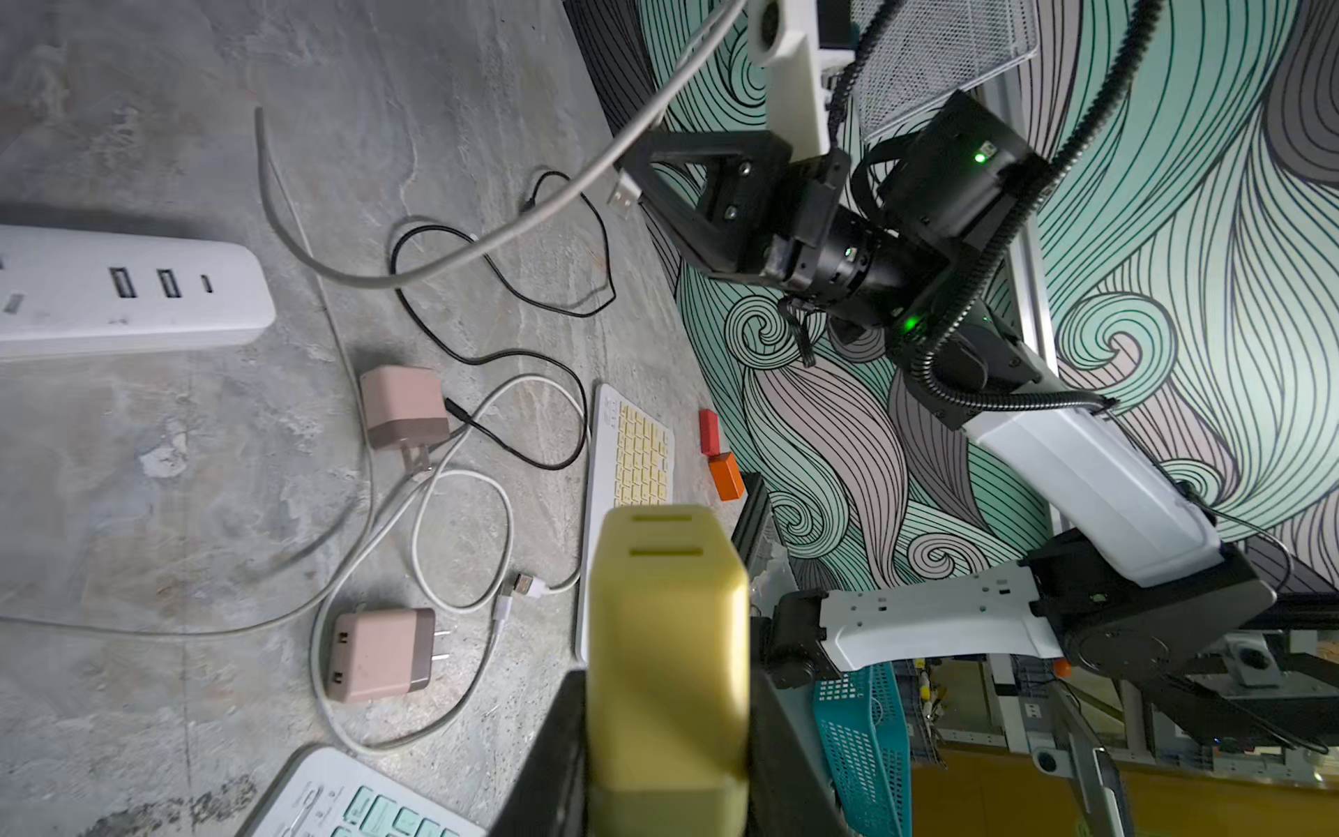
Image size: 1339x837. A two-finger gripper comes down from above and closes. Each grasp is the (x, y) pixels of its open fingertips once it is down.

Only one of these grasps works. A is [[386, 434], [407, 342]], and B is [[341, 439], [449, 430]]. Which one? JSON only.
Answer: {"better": "B", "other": "finger_hits_object"}

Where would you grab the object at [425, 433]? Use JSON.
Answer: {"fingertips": [[335, 434], [453, 438]]}

